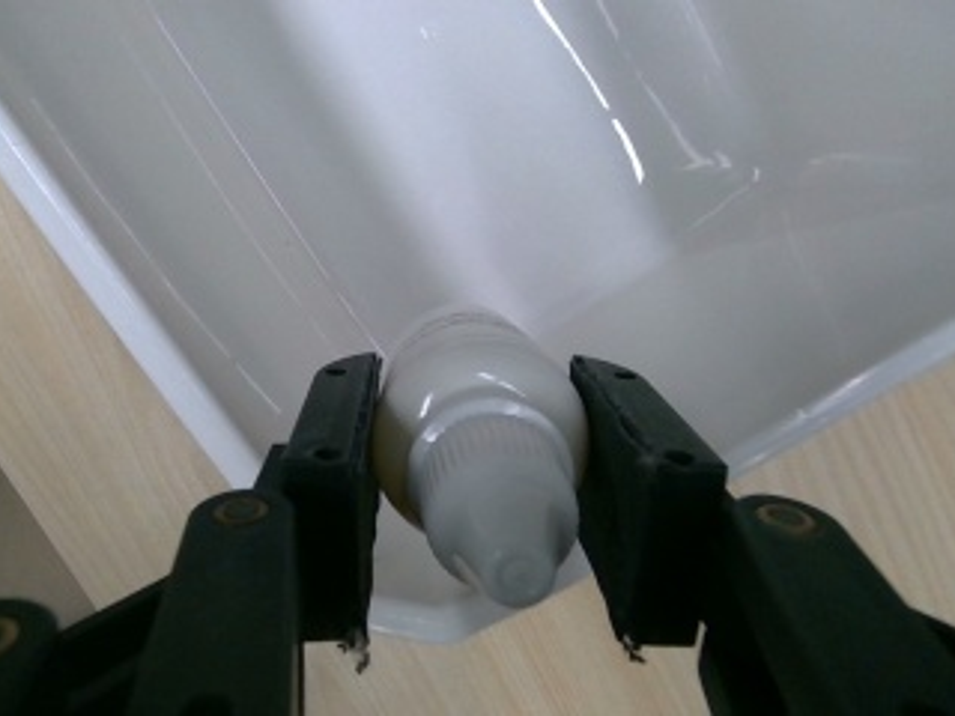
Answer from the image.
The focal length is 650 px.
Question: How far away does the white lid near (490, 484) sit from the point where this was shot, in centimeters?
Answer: approx. 7.3 cm

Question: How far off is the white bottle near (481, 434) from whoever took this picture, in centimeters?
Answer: approx. 7.9 cm

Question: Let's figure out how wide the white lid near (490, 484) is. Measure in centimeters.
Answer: approx. 2.0 cm

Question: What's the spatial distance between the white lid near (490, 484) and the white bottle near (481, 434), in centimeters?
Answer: approx. 0.8 cm

